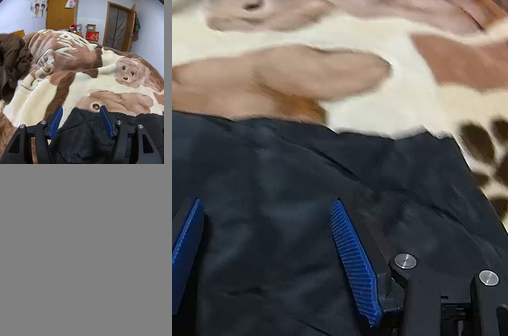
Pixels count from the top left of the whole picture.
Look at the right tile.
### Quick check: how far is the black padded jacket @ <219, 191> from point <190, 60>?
27.4 cm

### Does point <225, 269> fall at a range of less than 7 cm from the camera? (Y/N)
N

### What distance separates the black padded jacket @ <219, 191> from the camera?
12.6 cm

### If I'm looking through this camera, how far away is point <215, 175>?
13.1 cm

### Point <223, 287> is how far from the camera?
9.9 cm

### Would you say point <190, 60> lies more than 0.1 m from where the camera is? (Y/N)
Y

